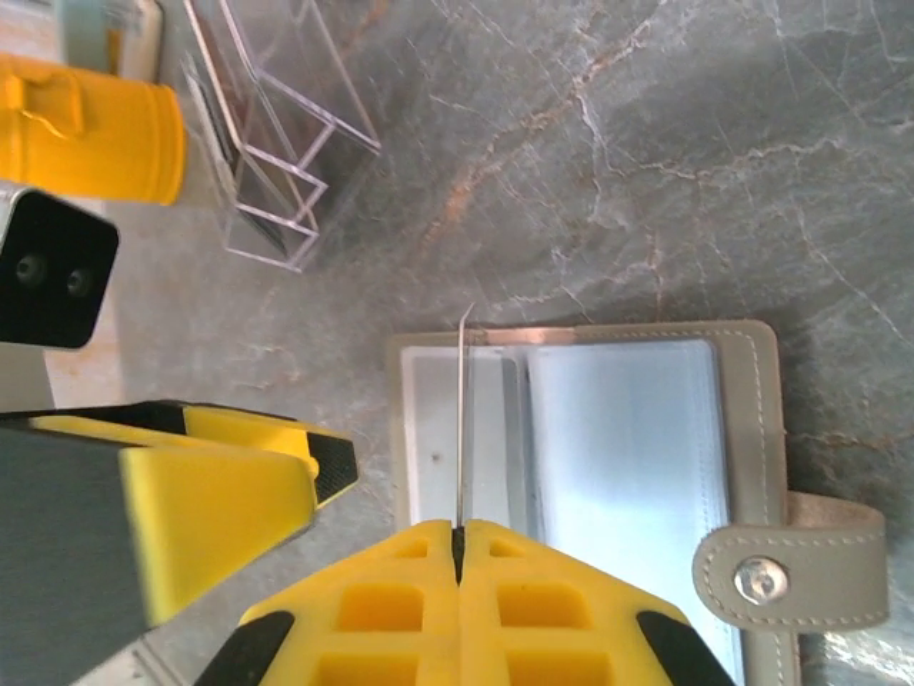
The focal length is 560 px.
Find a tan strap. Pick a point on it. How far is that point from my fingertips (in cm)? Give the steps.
Where the fingertips would meet: pixel (465, 548), depth ≈ 9.3 cm
Tan strap: pixel (756, 572), depth ≈ 11.4 cm
Ahead = object depth − fingertip depth = 11.4 − 9.3 = 2.1 cm
Right of the fingertips ≈ 6.0 cm
Down from the fingertips ≈ 1.3 cm
Total distance = √(ahead² + right² + down²) = √(2.1² + 6.0² + 1.3²) = 6.5 cm
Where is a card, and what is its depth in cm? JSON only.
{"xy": [432, 415], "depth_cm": 21.9}
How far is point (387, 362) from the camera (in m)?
0.252
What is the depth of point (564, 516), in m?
0.176
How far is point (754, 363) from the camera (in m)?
0.132
